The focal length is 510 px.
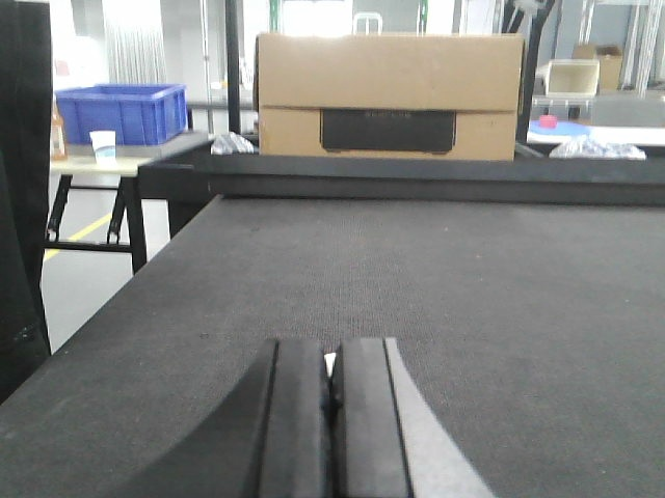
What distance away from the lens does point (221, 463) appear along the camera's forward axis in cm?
7.0

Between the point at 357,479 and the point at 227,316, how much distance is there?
44.9 cm

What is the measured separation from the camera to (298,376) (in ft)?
0.30

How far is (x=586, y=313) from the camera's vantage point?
514mm

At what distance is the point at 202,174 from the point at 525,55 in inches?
26.20

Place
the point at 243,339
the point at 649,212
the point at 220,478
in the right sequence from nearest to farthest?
the point at 220,478 → the point at 243,339 → the point at 649,212

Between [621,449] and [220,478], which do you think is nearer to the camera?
[220,478]

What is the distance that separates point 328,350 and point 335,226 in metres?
0.35

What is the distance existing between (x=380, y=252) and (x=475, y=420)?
0.34 meters

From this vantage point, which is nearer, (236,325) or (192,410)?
(192,410)

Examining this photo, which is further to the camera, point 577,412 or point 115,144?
point 115,144

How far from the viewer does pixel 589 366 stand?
1.387 feet

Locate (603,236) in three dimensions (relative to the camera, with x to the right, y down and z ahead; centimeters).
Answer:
(40.7, 1.3, 74.8)

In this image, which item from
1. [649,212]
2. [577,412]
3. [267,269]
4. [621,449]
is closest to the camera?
[621,449]

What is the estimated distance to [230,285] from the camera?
0.58 metres

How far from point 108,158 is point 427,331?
1252 millimetres

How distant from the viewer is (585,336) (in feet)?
1.55

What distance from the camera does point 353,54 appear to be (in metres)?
0.89

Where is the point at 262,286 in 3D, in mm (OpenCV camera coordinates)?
(-65, 67, 574)

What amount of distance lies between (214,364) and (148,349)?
0.224 feet

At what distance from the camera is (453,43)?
88.5 centimetres

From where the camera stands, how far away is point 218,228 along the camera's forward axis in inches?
31.13

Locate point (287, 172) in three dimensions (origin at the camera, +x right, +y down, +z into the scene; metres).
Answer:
(-0.061, -0.100, 0.941)
